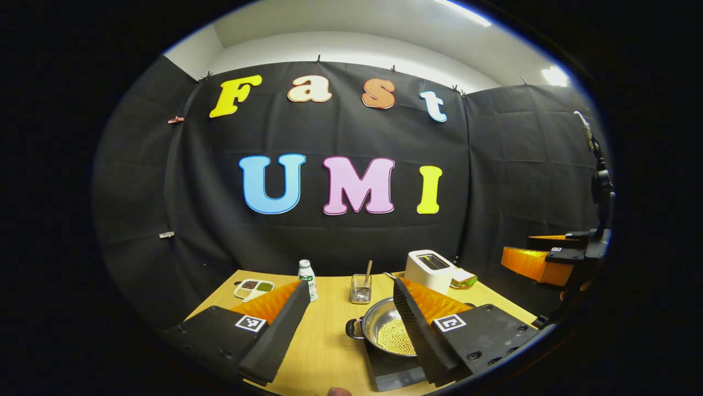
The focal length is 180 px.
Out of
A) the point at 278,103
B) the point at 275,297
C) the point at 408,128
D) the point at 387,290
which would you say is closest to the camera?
the point at 275,297

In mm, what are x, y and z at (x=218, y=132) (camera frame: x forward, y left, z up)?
(694, 732, 438)

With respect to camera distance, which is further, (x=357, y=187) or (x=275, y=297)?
(x=357, y=187)

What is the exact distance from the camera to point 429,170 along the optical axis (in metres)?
0.897

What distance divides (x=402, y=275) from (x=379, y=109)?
3.212ft

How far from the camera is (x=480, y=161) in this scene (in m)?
0.893

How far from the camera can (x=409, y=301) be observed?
0.099 metres

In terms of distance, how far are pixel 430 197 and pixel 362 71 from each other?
95.5cm

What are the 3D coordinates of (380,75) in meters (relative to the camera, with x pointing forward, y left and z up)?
(0.813, -0.184, 0.890)

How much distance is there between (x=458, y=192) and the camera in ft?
3.085

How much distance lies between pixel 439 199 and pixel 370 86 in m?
0.855

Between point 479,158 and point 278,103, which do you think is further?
point 479,158

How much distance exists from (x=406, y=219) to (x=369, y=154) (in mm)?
425

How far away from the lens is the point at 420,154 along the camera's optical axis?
884mm

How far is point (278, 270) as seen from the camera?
0.803 metres

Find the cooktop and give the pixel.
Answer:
(392, 369)

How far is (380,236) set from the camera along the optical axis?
34.55 inches

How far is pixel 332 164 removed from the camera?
0.816 metres
